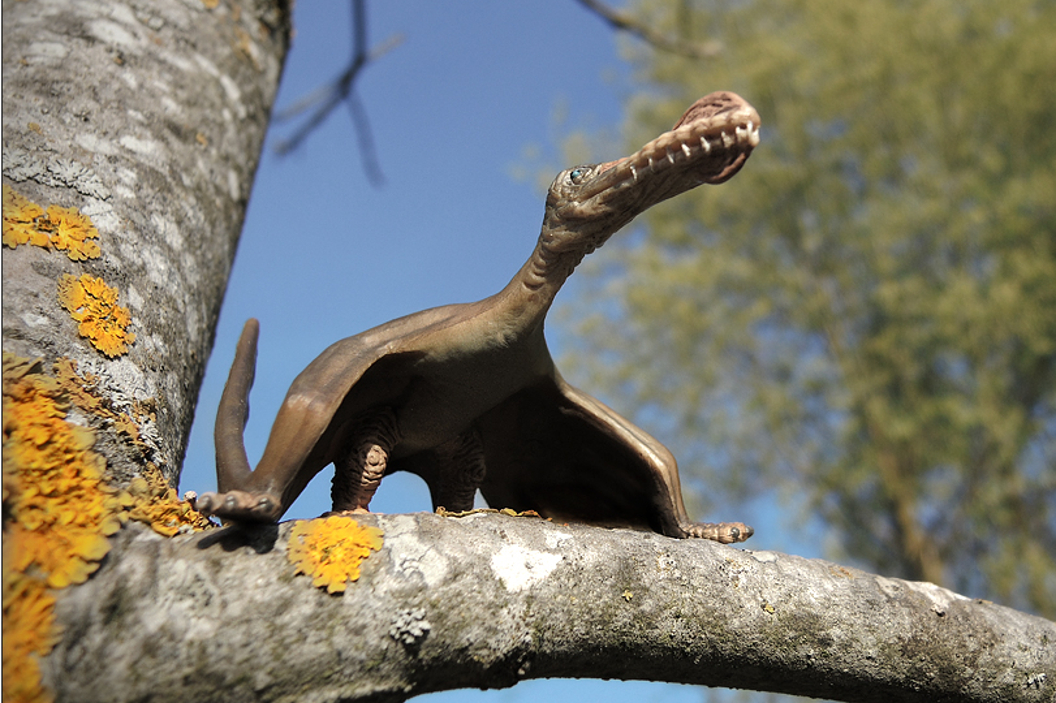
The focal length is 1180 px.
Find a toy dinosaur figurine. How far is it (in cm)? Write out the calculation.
Pixel: (490, 378)
Edges: (224, 518), (755, 143)
Size in the image = sqrt((755 - 224)^2 + (518 - 143)^2) = 650 px
Physical size ≈ 14.5 cm
Distance from the camera = focal length * physical size / size in the image = 1180 * 14.5 / 650 = 26.3 cm
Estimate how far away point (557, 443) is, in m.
0.29
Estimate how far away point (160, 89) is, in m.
0.30
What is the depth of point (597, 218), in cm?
26.1
